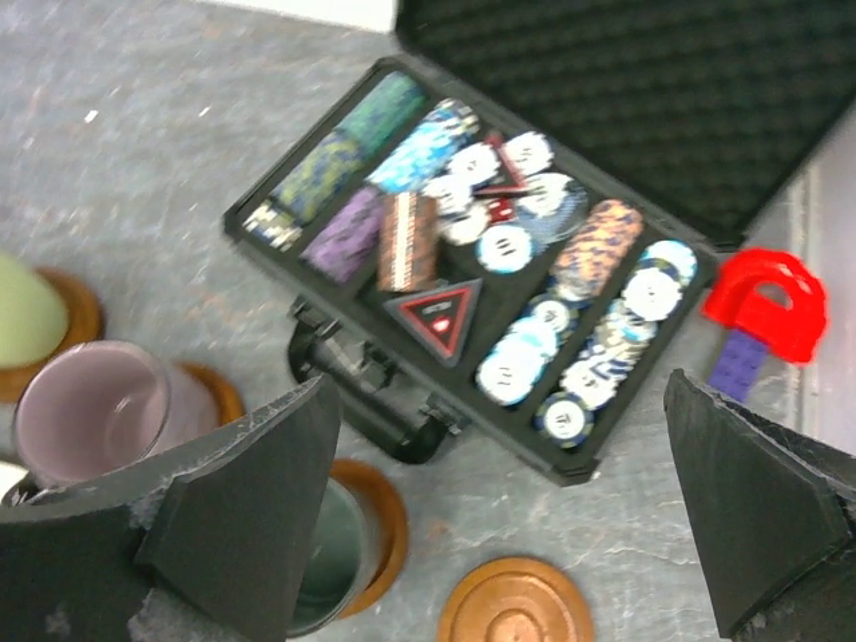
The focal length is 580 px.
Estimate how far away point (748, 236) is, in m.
0.43
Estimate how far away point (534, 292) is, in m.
0.44
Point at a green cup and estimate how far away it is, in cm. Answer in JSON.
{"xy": [4, 308], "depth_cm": 37.6}
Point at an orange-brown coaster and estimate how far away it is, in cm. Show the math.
Location: (516, 602)
Edge pixels: (448, 599), (583, 599)
Size in the image = 583 - 448 = 135 px
Actual size ≈ 9.5 cm
Depth = focal length × actual size / size in the image = 580 × 9.5 / 135 = 40.8 cm
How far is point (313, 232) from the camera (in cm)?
43.3
